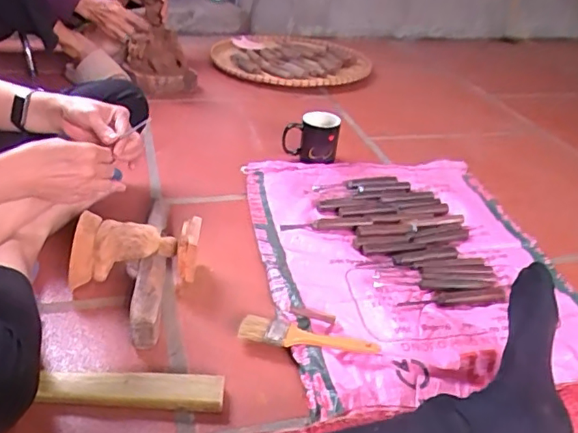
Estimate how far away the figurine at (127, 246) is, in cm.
78.0
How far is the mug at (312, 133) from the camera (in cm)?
112.4
